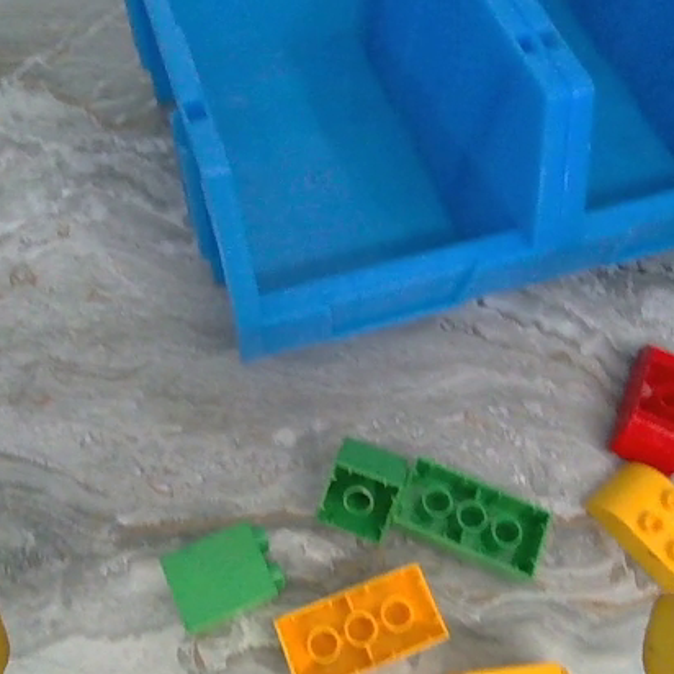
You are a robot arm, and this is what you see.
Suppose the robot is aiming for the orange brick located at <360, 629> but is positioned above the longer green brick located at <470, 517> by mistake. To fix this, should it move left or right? left
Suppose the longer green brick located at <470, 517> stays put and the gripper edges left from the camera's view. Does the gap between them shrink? no
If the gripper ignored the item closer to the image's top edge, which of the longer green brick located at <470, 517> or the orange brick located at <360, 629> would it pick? the orange brick
